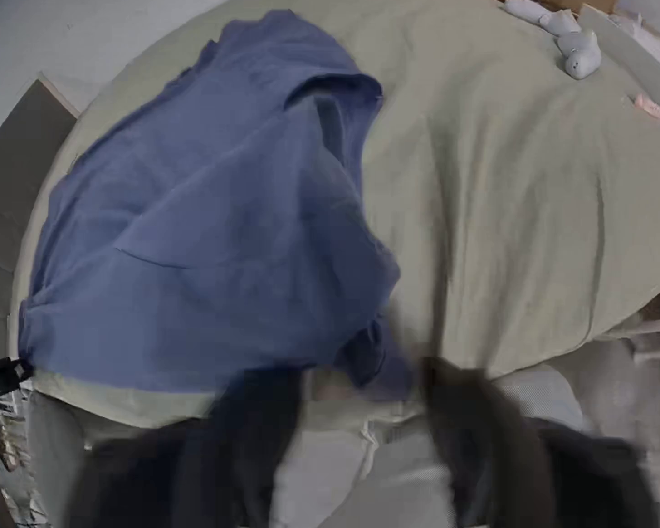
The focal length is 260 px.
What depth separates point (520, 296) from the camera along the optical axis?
105mm

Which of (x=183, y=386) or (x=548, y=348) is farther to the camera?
(x=183, y=386)

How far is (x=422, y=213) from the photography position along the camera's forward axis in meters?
0.131

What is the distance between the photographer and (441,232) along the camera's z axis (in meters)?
0.125

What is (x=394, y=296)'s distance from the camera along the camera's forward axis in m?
0.123

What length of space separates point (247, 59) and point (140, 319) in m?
0.364

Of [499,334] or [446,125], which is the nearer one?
[499,334]

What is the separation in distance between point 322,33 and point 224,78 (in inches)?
5.98

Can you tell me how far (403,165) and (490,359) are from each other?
0.119 metres

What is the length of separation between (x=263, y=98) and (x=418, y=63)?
16.6 centimetres

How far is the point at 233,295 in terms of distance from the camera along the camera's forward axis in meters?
0.185

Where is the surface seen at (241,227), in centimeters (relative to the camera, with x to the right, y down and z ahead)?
(-6.9, -2.7, 19.2)

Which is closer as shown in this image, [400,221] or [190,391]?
[400,221]

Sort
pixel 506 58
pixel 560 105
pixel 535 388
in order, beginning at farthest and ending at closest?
pixel 506 58
pixel 560 105
pixel 535 388

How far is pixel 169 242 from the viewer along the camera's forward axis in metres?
0.192

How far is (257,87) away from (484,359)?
33.7 cm

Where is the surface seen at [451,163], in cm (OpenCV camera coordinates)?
(7.2, -6.0, 13.5)

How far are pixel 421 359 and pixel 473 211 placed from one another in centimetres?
8.3

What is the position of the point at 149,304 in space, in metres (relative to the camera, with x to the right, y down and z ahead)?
(-0.151, 0.034, 0.182)

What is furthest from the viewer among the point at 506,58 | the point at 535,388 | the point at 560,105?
the point at 506,58

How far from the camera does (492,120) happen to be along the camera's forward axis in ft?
0.455

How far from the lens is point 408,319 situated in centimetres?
11.8

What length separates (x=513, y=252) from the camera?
4.37 inches
